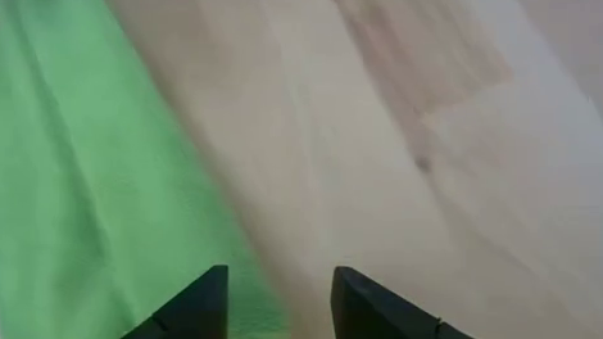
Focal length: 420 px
Input: lateral delta fingertips to the green towel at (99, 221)
A rough figure will do.
Output: Around 7 cm to the left.
Input: Along the approach vector, what's the offset from the TCP to the green towel? A rough figure will do.
Output: About 6 cm.
